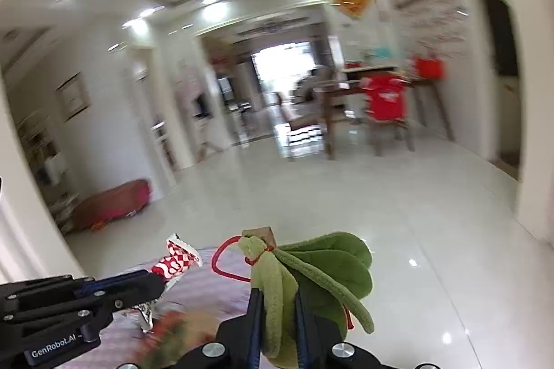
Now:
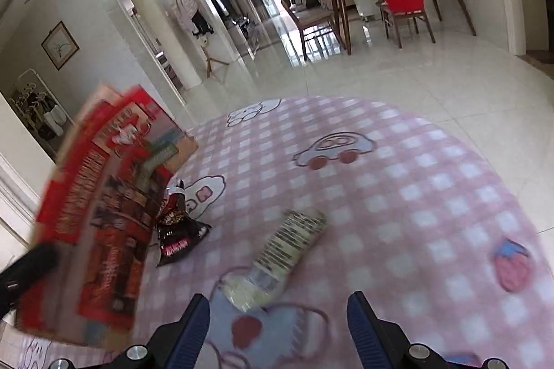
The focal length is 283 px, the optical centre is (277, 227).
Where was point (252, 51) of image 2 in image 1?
[246, 141]
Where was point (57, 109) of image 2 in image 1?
[58, 158]
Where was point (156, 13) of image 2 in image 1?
[164, 88]
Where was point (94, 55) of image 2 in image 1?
[101, 116]
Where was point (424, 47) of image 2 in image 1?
[401, 155]
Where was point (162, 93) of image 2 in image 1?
[155, 169]
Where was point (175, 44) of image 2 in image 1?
[174, 122]
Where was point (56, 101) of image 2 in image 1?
[58, 150]
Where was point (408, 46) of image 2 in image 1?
[386, 153]
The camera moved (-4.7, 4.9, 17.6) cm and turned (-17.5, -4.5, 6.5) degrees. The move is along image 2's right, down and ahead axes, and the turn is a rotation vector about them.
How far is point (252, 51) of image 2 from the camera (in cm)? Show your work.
Match in image 1: (246, 141)
Lens distortion: too large to triangulate
Estimated depth ~ 374.0 cm
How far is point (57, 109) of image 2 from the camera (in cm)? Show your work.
Match in image 1: (58, 158)
Lens distortion: too large to triangulate
Estimated depth ~ 239.3 cm
